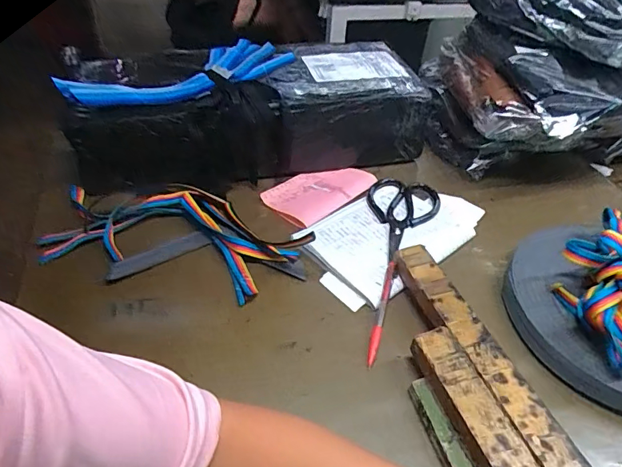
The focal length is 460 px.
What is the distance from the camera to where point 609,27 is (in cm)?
59.0

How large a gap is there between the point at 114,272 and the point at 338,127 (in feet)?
1.202

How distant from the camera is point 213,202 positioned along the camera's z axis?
2.178ft

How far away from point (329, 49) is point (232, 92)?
238mm

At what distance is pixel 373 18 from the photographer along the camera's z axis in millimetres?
1580

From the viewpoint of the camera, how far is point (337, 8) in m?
1.552

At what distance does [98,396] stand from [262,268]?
320 millimetres

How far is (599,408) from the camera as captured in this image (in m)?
0.446

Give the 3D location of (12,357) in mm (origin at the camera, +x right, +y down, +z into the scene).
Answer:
(-148, 62, 226)

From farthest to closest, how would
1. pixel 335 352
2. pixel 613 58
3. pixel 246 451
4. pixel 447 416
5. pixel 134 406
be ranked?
1. pixel 613 58
2. pixel 335 352
3. pixel 447 416
4. pixel 246 451
5. pixel 134 406

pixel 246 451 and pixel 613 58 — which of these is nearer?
pixel 246 451

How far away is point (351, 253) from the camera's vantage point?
22.83 inches

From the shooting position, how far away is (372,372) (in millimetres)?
466

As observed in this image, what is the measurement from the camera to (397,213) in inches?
24.97

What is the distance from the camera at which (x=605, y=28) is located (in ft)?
1.942

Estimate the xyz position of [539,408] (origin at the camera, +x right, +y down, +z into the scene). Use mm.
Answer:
(198, 151, 394)

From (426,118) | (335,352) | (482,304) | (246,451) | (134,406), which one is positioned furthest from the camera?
(426,118)

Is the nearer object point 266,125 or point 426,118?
point 266,125

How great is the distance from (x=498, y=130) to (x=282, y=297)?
14.61 inches

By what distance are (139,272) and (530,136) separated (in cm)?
54.3

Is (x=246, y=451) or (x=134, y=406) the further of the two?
(x=246, y=451)

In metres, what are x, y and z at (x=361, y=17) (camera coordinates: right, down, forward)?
(0.176, -0.753, 1.594)

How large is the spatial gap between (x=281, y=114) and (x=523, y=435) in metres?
0.481
